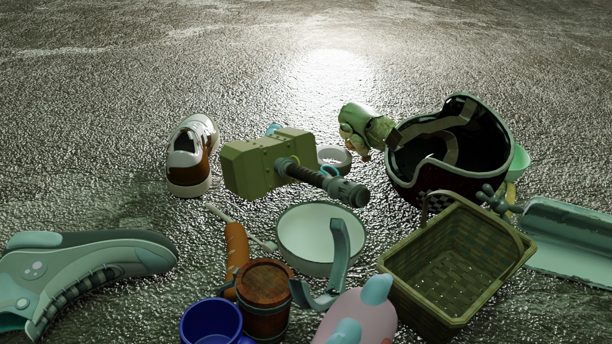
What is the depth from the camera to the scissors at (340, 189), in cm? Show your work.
Edges: (318, 171), (368, 202)
Real size parallel to the image plane ~ 12.3 cm
Size in the image = sqrt((368 - 318)**2 + (202 - 171)**2) = 59 px
Focal length ~ 440 px
Distance = focal length * real size / size in the image = 440 * 12.3 / 59 = 91.7 cm
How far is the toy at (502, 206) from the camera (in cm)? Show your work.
Edges: (483, 184), (519, 213)
Real size parallel to the image plane ~ 8.2 cm
Size in the image = sqrt((519 - 483)**2 + (213 - 184)**2) = 46 px
Distance = focal length * real size / size in the image = 440 * 8.2 / 46 = 78.4 cm
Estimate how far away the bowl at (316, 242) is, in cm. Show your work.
Edges: (275, 237), (366, 237)
Real size parallel to the image plane ~ 15.5 cm
Size in the image = 366 - 275 = 91 px
Distance = focal length * real size / size in the image = 440 * 15.5 / 91 = 74.9 cm
